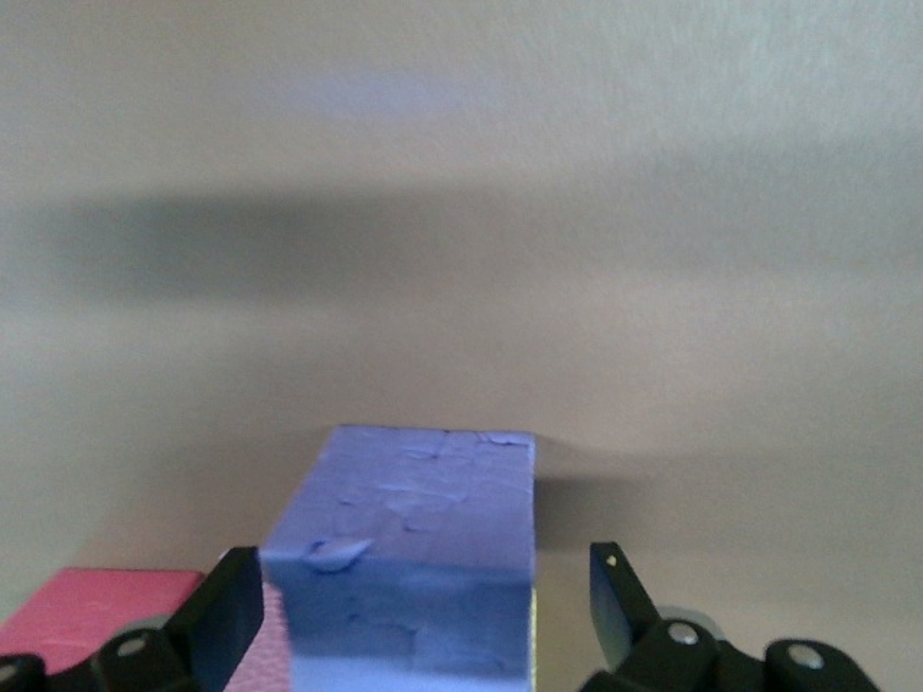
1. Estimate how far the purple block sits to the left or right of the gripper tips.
left: 0.4 centimetres
